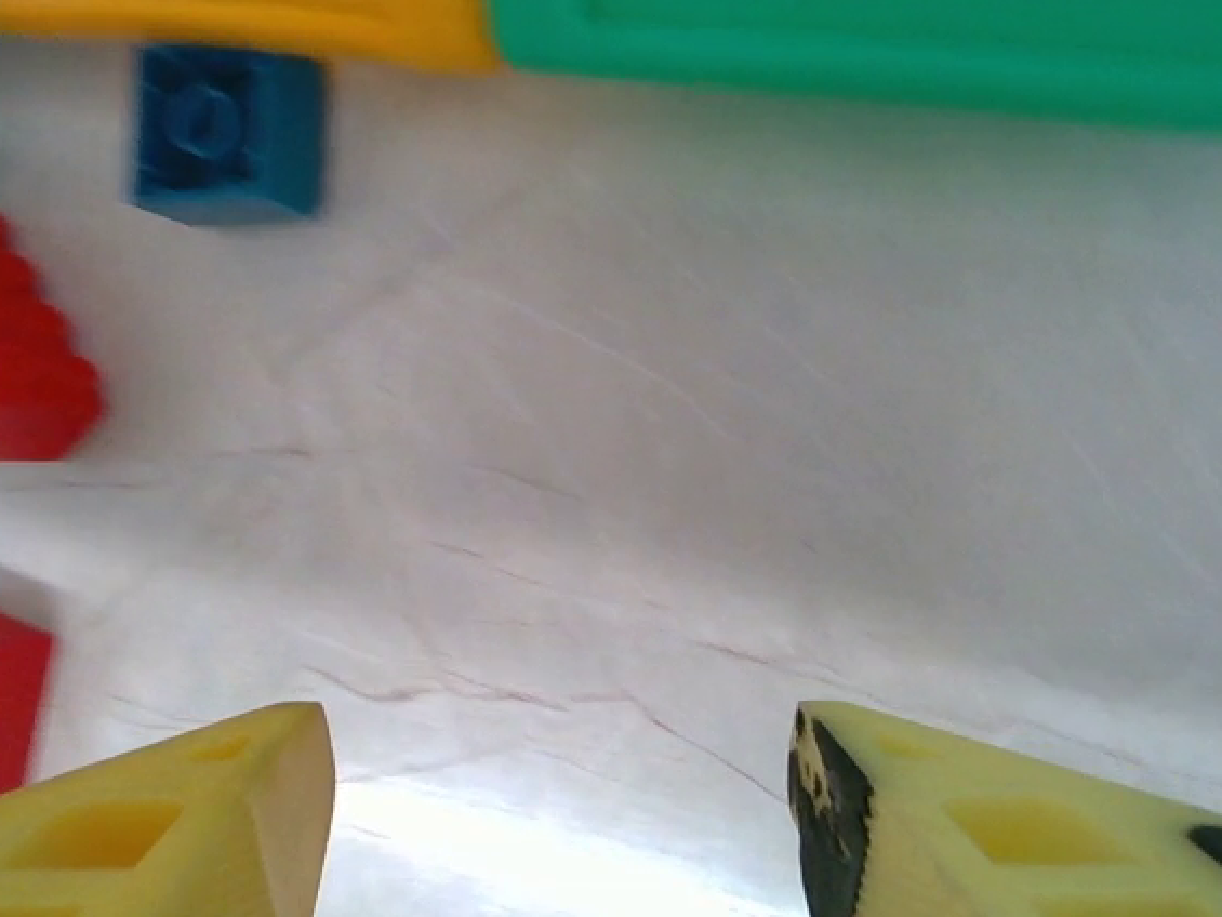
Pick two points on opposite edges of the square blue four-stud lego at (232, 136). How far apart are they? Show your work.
Physical span ~ 3.5 cm
Edges: (140, 132), (323, 141)
Apparent span = sqrt((323 - 140)**2 + (141 - 132)**2) = 183 px
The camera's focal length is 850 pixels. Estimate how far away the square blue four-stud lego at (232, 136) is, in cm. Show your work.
Depth = focal length * physical span / apparent span = 850 * 3.5 / 183 = 16.3 cm
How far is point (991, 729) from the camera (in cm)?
13.4
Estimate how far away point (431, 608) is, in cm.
16.7
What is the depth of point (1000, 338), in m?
0.14
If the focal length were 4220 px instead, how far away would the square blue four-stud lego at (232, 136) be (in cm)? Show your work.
Depth = focal length * physical span / apparent span = 4220 * 3.5 / 183 = 80.7 cm
